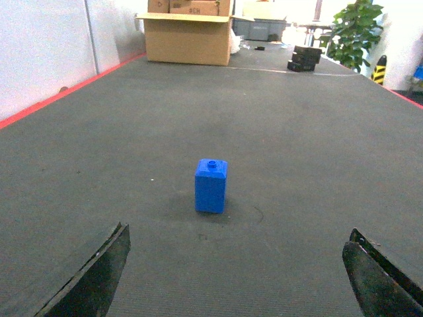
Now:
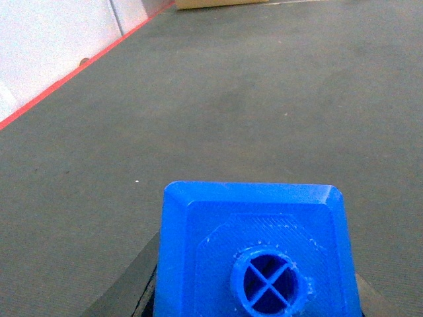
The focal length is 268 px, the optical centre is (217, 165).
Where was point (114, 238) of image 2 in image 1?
[144, 217]
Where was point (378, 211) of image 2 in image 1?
[341, 197]
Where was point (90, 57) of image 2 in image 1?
[69, 87]
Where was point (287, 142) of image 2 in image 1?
[269, 158]
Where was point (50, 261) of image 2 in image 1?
[87, 235]
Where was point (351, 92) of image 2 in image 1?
[306, 130]
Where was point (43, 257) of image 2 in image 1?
[78, 232]
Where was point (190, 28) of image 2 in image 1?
[164, 75]
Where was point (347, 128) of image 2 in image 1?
[309, 151]
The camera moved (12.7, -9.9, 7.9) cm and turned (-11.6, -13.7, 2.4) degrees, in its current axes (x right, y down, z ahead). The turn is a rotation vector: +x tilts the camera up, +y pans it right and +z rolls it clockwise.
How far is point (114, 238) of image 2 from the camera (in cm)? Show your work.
In image 1: (144, 217)
Lens distortion: small
Without the rotation = (144, 217) rotated by (11.6, 13.7, -2.4) degrees = (212, 163)
Shift in x = 212 - 114 = 98 px
Pixels from centre = 212 - 217 = -5 px
Depth = (focal length × move right - pixels from centre × move ahead) / shift = (268 × 12.7 - (-5) × 7.9) / 98 = (3403.6 - (-39.5)) / 98 = 3443.1 / 98 = 35.1 cm
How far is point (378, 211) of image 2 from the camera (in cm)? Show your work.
In image 1: (341, 197)
Lens distortion: small
Without the rotation = (341, 197) rotated by (11.6, 13.7, -2.4) degrees = (430, 135)
Shift in y = 135 - 211 = -76 px
Pixels from centre = 135 - 165 = -30 px
Depth = (focal length × move down - pixels from centre × move ahead) / shift = (268 × (-9.9) - (-30) × 7.9) / (-76) = (-2653.2 - (-237)) / (-76) = -2416.2 / (-76) = 31.8 cm
